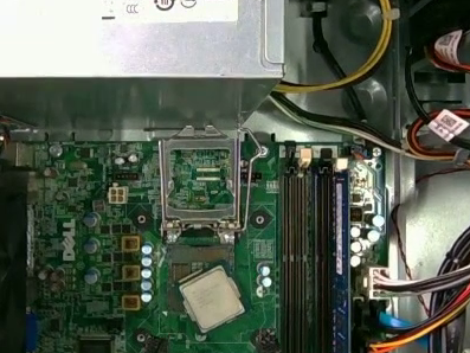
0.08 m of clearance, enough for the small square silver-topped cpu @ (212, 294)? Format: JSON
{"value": true}
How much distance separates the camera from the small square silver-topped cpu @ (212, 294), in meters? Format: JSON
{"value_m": 0.291}
